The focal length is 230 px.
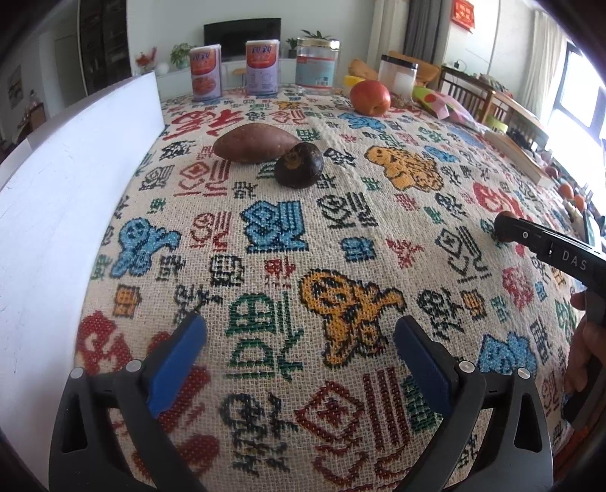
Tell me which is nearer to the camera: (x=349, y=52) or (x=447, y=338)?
(x=447, y=338)

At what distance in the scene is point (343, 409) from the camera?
90 mm

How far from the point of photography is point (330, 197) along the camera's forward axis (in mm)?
183

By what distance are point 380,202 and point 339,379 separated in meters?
0.141

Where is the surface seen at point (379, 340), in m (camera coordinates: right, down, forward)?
(0.042, 0.048, 0.113)

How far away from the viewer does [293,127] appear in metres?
0.275

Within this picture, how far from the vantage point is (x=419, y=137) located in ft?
0.979

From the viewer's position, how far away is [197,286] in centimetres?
12.7

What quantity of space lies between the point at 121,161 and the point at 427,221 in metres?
0.290

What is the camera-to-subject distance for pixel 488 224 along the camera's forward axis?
0.596ft

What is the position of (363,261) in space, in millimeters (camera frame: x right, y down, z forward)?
(40, 7, 144)

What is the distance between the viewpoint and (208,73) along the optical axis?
1.077ft

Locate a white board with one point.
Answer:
[64, 189]

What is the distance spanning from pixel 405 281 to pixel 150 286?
0.160m

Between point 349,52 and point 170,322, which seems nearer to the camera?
point 170,322

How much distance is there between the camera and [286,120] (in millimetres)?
288

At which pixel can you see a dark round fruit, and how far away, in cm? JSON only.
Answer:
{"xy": [298, 165], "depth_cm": 17.5}

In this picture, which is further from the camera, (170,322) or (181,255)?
(181,255)

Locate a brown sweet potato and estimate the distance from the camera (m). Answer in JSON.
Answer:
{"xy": [255, 143], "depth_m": 0.189}

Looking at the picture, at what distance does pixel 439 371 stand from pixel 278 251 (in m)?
0.112
